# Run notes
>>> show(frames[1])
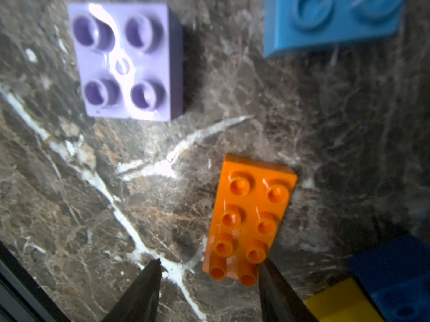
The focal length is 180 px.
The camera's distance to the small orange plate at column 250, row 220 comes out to 0.085 m.
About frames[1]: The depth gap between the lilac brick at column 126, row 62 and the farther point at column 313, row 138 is 0.024 m.
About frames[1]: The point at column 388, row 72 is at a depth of 0.072 m.
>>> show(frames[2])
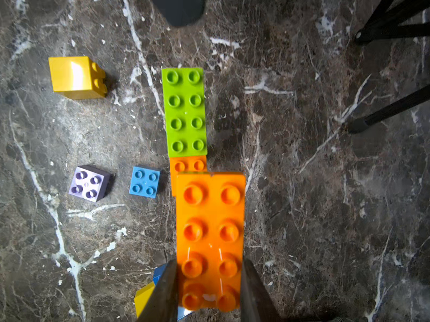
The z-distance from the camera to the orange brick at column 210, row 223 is 0.082 m.
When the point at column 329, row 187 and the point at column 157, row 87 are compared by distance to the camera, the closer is the point at column 157, row 87.
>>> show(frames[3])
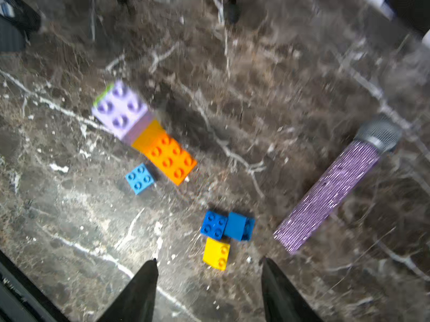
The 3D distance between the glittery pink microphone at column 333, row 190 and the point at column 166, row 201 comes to 0.243 m.
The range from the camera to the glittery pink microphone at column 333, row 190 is 0.261 m.
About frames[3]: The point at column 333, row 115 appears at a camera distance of 0.320 m.
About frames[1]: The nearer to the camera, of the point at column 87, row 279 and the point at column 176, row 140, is the point at column 176, row 140.
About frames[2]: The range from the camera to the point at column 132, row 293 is 0.240 m.
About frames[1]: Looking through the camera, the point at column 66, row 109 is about 0.084 m away.
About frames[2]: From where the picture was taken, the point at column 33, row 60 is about 0.201 m away.
